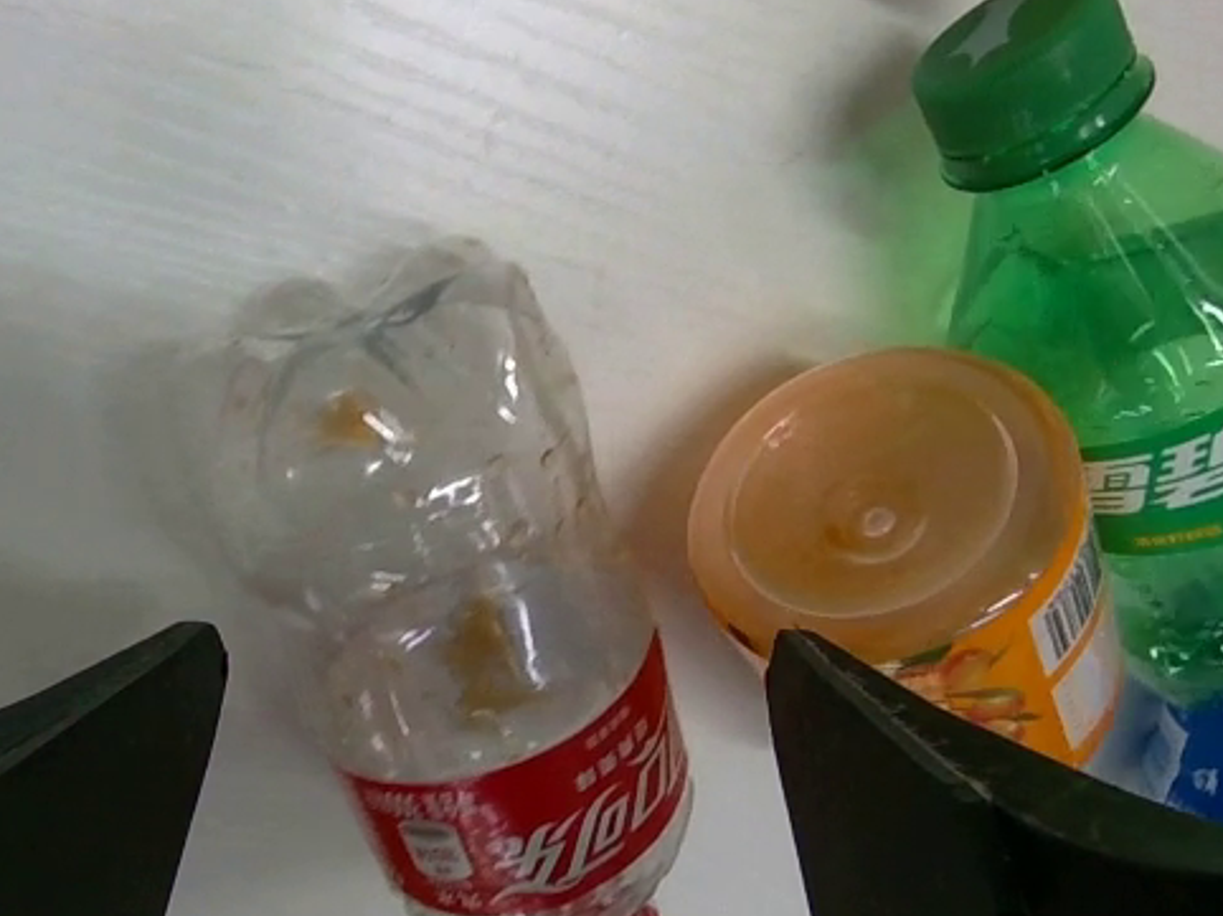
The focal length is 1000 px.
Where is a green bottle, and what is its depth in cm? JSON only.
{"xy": [1145, 272], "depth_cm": 16.0}
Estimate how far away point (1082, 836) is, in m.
0.072
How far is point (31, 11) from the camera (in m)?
0.142
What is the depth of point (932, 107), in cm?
16.2
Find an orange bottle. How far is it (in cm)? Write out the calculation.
Location: (891, 508)
Edges: (713, 456), (1103, 587)
Apparent size = √((1103 - 713)² + (587 - 456)²) = 411 px
Actual size ≈ 6.6 cm
Depth = focal length · actual size / apparent size = 1000 · 6.6 / 411 = 16.1 cm
